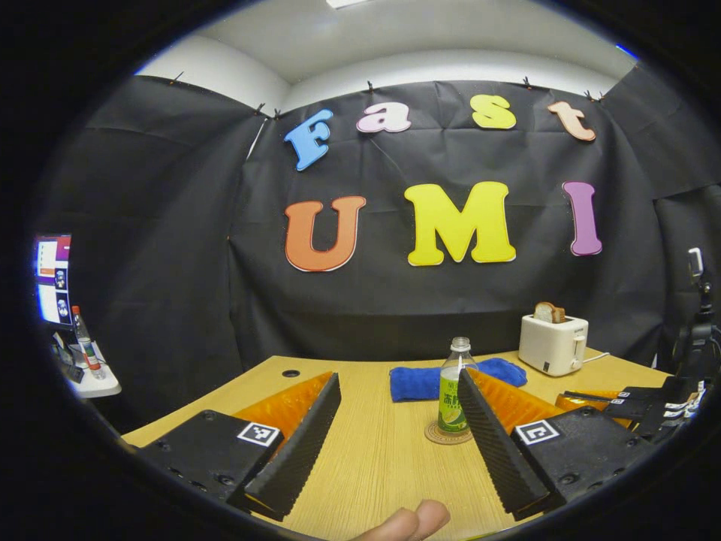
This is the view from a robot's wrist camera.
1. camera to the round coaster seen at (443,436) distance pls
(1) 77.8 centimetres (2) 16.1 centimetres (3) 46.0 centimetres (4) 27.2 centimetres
(4)
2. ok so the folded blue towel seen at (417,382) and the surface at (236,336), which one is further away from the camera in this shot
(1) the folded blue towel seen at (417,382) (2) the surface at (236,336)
(2)
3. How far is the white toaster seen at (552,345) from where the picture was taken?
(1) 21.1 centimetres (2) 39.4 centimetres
(2)
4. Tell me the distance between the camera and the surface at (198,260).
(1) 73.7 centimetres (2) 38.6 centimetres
(1)
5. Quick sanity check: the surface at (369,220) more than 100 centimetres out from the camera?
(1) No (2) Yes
(1)
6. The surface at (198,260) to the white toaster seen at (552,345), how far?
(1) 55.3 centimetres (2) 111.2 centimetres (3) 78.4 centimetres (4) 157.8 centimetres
(2)
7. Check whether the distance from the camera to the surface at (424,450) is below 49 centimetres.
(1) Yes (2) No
(1)
